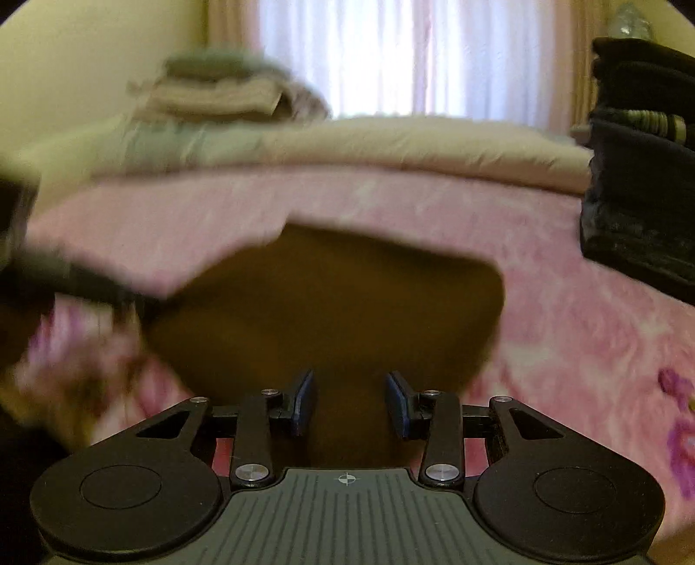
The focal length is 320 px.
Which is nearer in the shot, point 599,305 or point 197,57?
point 599,305

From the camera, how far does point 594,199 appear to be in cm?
34.1

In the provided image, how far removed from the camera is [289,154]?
721mm

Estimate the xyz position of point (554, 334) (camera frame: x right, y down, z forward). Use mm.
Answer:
(195, 32, 242)

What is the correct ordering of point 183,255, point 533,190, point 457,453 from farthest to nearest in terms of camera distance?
point 533,190 → point 183,255 → point 457,453

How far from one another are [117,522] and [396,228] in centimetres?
43.3

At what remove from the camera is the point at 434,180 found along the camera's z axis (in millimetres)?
625

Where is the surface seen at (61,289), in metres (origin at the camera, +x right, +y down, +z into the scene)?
(-0.210, -0.007, 0.177)

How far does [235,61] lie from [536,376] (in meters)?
1.075

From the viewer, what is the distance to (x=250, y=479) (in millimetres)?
54

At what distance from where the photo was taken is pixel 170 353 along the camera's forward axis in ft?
0.760

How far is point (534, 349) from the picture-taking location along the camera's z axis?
23.0cm

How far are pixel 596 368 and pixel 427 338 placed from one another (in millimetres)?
162

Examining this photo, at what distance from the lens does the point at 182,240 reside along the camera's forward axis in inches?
17.55

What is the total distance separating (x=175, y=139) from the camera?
2.559ft

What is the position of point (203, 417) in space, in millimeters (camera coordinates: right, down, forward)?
(-37, 32, 77)

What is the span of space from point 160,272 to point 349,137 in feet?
1.726

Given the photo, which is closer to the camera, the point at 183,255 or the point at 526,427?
the point at 526,427

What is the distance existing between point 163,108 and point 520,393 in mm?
1164

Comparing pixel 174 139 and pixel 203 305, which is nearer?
pixel 203 305

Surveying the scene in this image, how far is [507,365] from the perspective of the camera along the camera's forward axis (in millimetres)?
219

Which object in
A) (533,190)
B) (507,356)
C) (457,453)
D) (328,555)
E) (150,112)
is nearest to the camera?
(328,555)

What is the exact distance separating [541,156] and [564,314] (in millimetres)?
463
